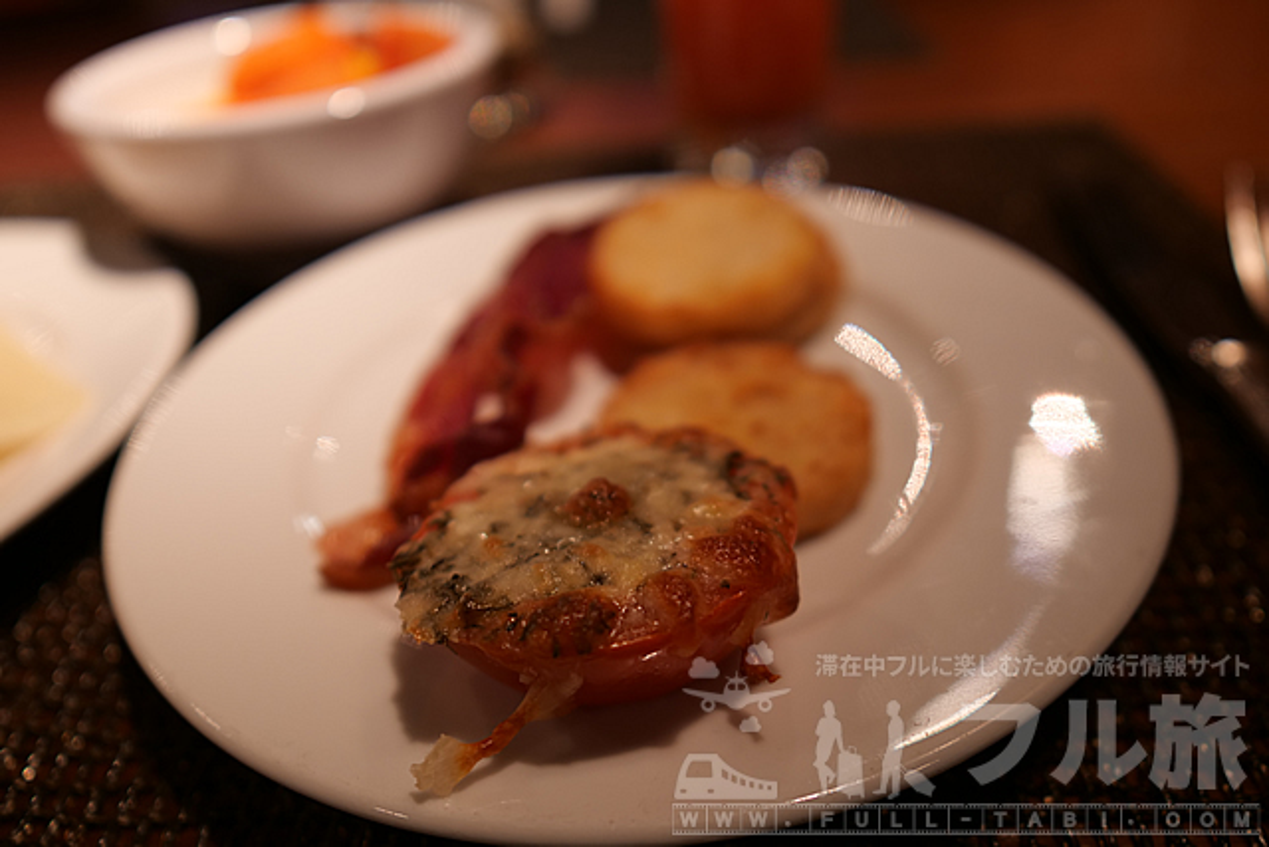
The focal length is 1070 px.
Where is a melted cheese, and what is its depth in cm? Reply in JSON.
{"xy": [546, 542], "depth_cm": 18.2}
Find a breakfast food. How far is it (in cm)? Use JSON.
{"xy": [595, 570], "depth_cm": 17.6}
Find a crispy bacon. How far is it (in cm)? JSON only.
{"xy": [476, 399], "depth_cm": 25.7}
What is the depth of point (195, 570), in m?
0.210
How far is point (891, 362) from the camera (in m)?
0.265
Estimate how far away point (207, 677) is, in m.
0.184
